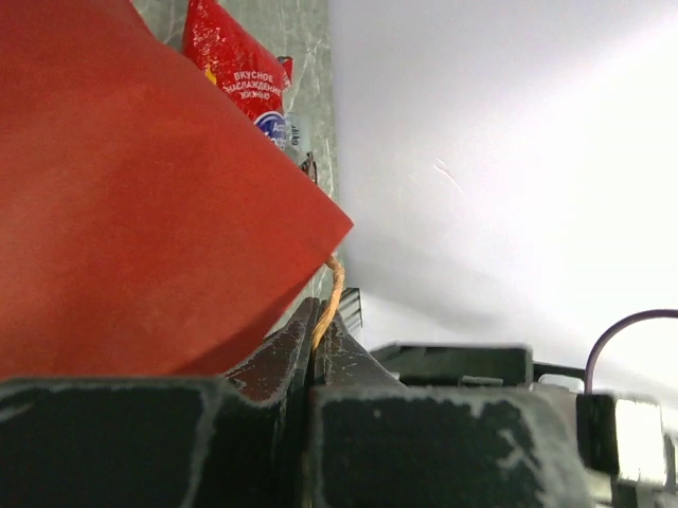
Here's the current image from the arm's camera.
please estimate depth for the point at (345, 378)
Estimated at 7.9 cm.
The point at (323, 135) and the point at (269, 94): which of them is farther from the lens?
The point at (323, 135) is deeper.
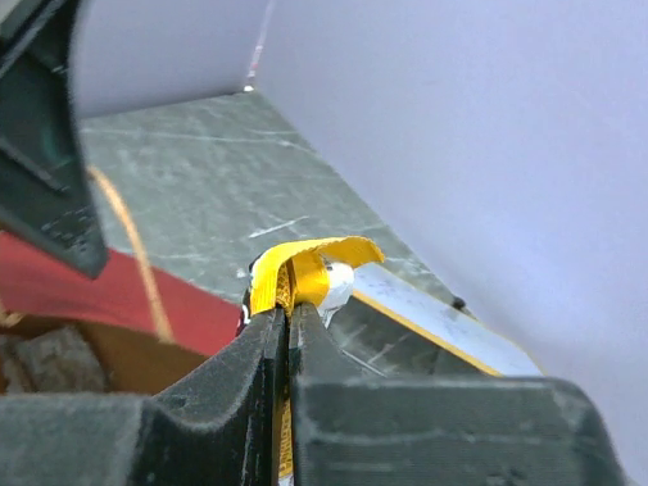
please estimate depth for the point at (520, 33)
Estimated at 57.4 cm.
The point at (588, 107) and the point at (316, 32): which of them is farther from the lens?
The point at (316, 32) is deeper.
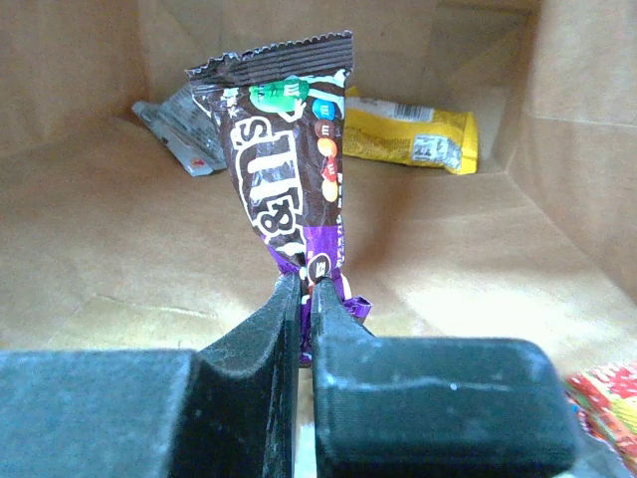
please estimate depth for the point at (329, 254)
Estimated at 13.6 cm.
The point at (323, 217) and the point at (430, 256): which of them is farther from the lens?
The point at (430, 256) is deeper.
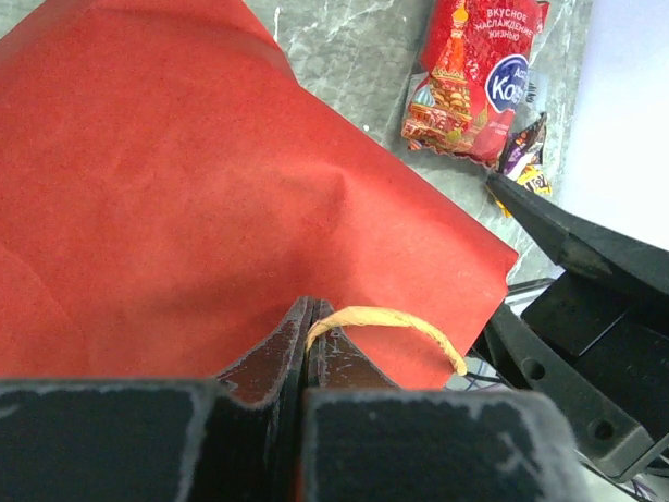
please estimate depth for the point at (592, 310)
Estimated at 21.3 cm.
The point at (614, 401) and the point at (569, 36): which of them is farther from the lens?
The point at (569, 36) is deeper.
